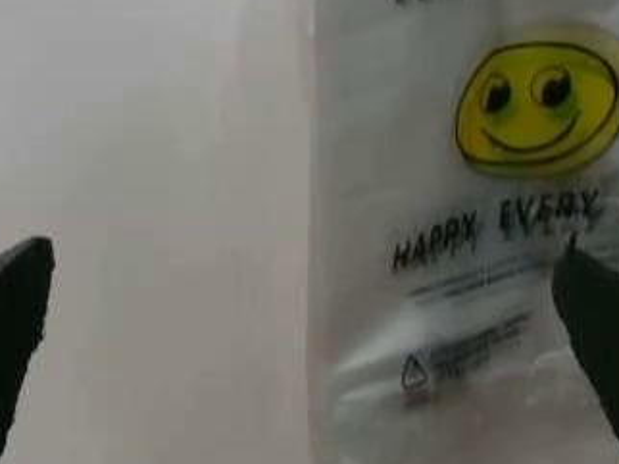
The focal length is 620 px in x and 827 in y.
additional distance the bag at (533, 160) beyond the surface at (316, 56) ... 10.0 cm
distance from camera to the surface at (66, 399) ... 43.9 cm
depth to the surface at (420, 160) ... 40.5 cm
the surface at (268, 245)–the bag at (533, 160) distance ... 18.4 cm
